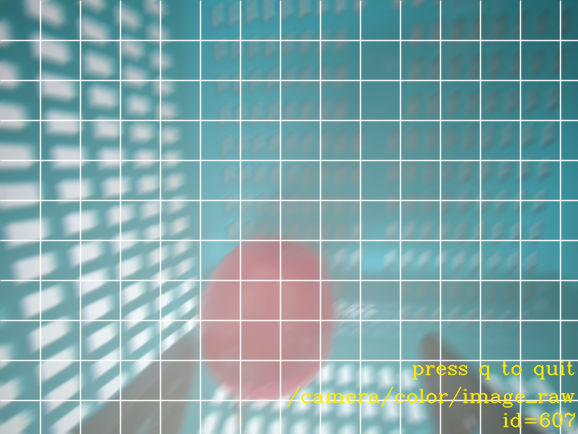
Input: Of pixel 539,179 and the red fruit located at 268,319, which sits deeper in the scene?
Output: pixel 539,179
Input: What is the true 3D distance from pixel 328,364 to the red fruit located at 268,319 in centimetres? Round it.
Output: 7
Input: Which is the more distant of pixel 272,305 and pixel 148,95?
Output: pixel 148,95
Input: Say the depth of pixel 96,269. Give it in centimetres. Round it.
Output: 10
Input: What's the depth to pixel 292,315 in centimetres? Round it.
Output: 9
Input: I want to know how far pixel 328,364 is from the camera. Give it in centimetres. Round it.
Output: 14
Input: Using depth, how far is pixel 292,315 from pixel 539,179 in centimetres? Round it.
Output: 13
